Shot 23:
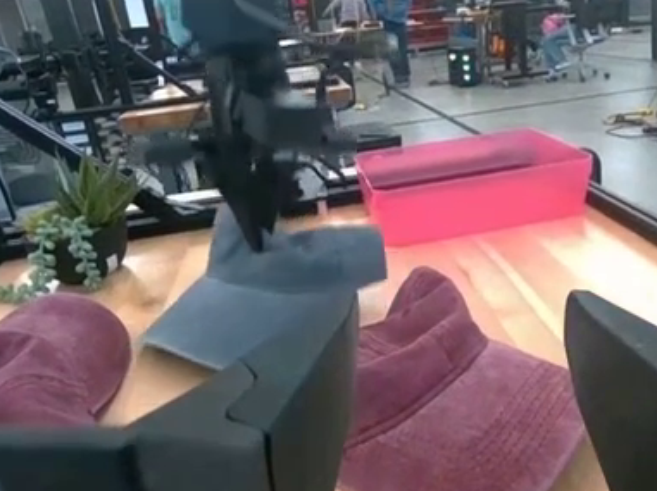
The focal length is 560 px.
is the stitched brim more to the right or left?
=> right
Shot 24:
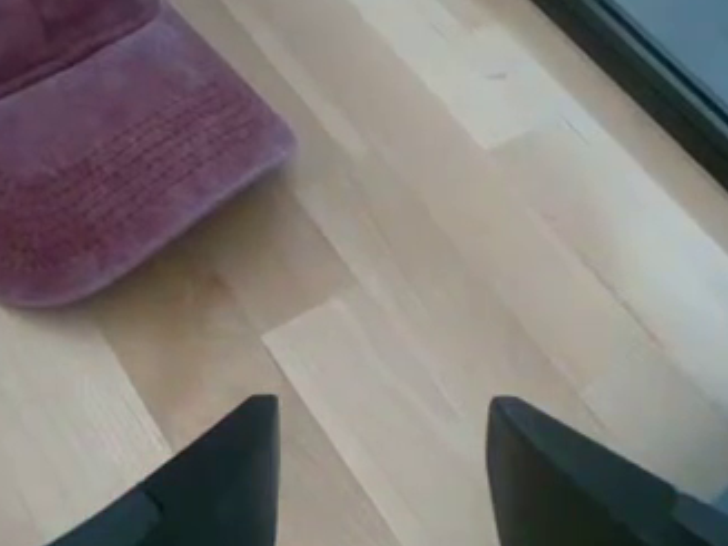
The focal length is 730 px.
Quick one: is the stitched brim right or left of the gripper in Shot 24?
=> left
